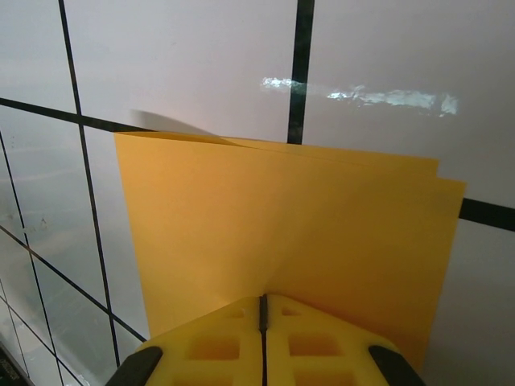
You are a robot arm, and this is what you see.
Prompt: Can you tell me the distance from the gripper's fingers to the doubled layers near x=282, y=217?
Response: About 3.1 centimeters.

